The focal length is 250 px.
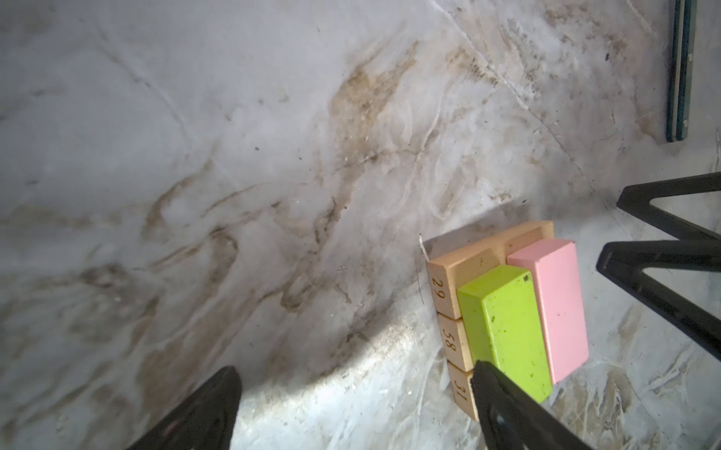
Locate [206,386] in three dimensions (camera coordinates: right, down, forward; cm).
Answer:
(-4.9, 4.6, 8.2)

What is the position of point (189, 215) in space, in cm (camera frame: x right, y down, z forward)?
(-5.9, -0.7, 9.0)

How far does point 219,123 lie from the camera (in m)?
0.092

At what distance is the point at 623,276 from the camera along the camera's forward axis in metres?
0.120

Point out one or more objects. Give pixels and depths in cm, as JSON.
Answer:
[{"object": "lime bar", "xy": [507, 330], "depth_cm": 10.8}, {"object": "pink bar", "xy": [554, 304], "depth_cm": 11.8}]

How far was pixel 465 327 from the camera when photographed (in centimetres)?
11.7

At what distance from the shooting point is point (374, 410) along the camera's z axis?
0.120 metres

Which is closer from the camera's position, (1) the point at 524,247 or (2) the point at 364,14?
(2) the point at 364,14

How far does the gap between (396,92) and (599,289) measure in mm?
196

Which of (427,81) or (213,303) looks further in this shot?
(427,81)

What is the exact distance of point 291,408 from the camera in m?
0.106

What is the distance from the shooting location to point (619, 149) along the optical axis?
0.182 meters

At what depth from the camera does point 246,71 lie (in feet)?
0.310

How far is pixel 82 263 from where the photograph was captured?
0.264ft

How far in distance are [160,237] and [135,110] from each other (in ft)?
0.130

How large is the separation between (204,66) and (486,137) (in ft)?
0.437

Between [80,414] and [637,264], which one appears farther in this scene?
[637,264]

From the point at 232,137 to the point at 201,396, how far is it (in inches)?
3.21
